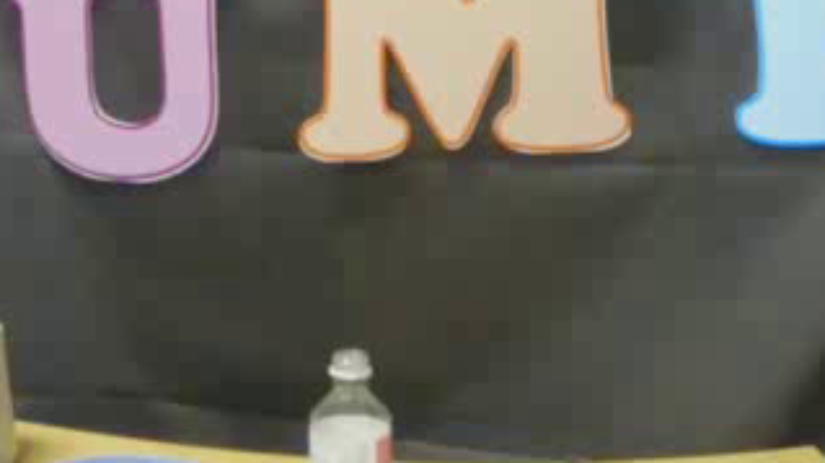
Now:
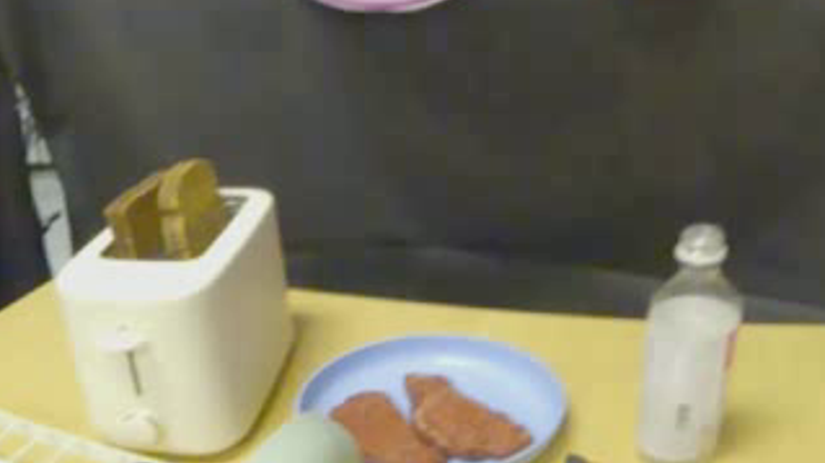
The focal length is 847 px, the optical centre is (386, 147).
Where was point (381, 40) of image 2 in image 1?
[119, 208]
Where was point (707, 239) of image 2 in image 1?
[353, 360]
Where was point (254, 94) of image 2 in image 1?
[4, 250]
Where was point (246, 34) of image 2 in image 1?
[3, 195]
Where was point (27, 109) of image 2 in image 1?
out of view
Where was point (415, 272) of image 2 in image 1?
[136, 417]
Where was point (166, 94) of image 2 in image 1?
out of view
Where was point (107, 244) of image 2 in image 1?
out of view
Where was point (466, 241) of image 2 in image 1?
[182, 392]
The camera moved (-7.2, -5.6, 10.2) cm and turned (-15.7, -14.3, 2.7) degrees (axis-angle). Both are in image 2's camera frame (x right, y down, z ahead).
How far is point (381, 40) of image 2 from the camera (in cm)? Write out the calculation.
Match in image 1: (119, 208)
Lens distortion: too large to triangulate
Depth by eye ≈ 91.2 cm
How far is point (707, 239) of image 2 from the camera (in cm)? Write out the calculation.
Match in image 1: (353, 360)
Lens distortion: too large to triangulate
Depth by eye ≈ 49.8 cm
